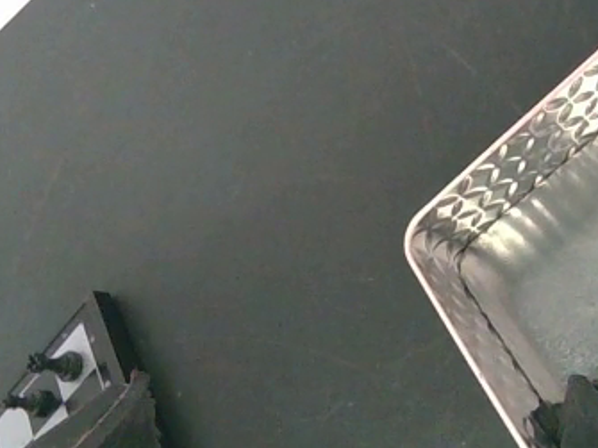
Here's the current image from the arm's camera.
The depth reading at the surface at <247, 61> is 41 cm.
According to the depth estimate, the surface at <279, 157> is 38 cm from the camera.
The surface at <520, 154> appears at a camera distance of 25 cm.
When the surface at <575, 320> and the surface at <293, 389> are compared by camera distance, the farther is the surface at <293, 389>.
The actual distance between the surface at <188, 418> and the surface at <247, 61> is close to 20 cm.
